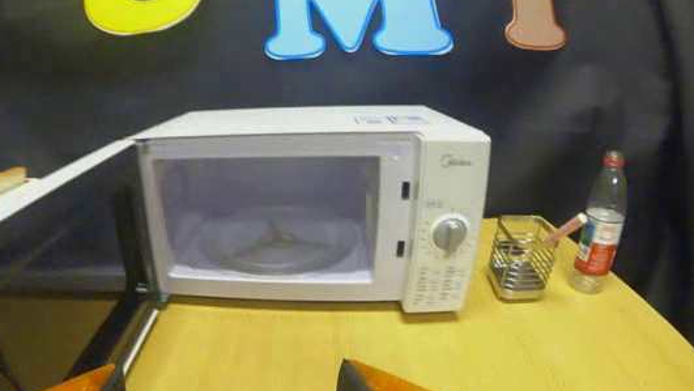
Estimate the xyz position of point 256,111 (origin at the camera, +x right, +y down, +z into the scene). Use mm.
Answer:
(-142, -157, 672)

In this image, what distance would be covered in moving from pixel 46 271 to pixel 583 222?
0.539 meters

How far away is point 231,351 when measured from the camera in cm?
41.2

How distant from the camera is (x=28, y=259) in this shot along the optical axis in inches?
8.58

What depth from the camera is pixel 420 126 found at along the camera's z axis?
47.6cm

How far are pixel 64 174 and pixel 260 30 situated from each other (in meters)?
0.563

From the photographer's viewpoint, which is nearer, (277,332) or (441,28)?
(277,332)

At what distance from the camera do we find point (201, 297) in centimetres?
51.4

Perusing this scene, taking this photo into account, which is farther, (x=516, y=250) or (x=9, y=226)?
(x=516, y=250)

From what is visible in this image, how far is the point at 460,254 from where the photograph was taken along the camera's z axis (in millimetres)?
468

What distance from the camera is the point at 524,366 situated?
40.1cm

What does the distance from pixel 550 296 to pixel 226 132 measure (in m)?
0.494

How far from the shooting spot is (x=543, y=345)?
43.6 cm

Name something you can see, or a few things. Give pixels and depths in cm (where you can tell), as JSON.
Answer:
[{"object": "wire-mesh holder", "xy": [522, 255]}, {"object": "white microwave", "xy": [318, 203], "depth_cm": 69.5}, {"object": "plastic bottle", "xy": [600, 226]}]

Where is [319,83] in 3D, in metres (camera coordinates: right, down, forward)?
(-0.044, -0.240, 0.776)

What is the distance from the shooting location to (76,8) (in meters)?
0.675

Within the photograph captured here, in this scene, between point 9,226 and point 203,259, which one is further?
point 203,259

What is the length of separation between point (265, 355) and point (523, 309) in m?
0.337
